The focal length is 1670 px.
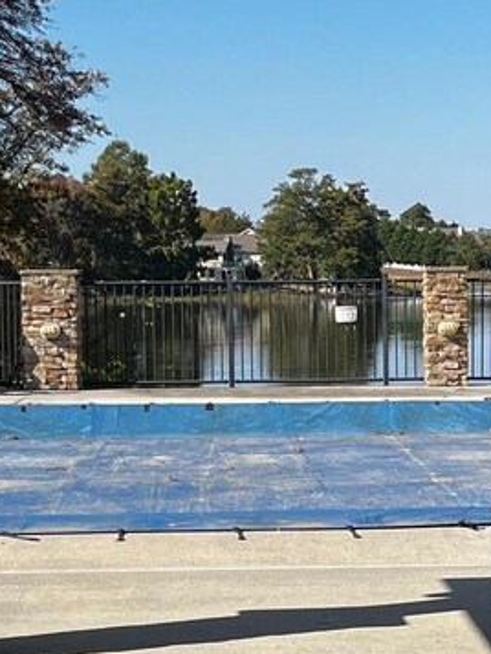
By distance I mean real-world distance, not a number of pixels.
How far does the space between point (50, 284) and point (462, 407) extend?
501 centimetres

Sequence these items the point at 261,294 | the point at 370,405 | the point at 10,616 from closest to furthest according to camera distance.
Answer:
the point at 10,616 < the point at 370,405 < the point at 261,294

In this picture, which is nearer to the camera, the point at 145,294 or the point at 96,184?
the point at 145,294

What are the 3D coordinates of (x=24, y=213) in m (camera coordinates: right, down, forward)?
(-2.83, -1.44, 22.00)

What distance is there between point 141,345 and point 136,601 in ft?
42.4

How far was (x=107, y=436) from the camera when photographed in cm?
1559

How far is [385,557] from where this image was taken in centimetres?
839

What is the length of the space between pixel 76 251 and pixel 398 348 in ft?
30.8

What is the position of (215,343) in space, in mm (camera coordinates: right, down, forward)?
(-355, 200, 19937)

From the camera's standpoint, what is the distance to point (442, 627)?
6.71 meters

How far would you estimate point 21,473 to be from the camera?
1300 centimetres

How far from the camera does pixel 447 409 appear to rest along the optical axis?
16.2 metres

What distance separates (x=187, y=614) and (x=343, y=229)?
30828 mm

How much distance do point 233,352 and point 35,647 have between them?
39.9ft

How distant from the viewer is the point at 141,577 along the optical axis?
26.2ft

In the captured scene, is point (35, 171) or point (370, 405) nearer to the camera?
point (370, 405)

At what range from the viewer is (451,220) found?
3899 centimetres

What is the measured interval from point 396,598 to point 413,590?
19cm

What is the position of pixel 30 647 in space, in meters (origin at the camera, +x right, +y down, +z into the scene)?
(-0.84, 1.26, 6.54)

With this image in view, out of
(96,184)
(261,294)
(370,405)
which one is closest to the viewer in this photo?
(370,405)

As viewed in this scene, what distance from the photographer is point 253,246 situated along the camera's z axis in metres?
42.2

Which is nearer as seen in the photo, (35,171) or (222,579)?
(222,579)

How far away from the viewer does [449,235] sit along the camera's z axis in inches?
1528
